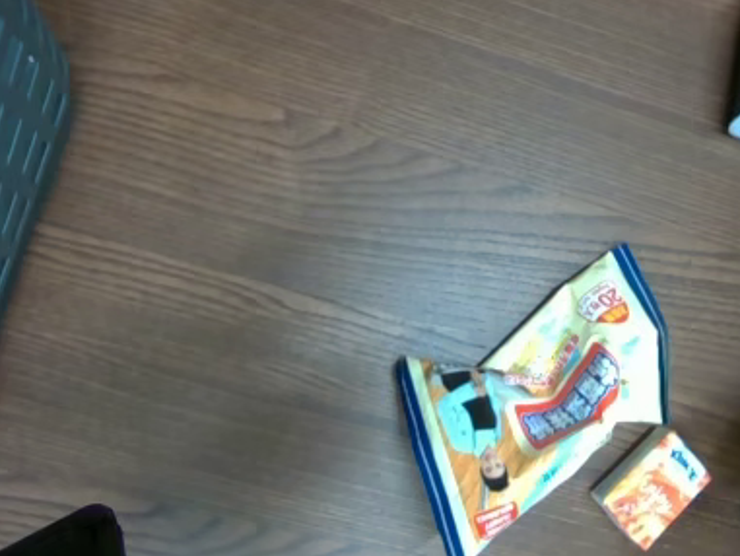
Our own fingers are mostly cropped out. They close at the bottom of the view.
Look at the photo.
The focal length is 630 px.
Input: Estimate the distance between the fingertips and the yellow snack bag near (513, 417). I need it in cm. Number only.
Output: 33.1
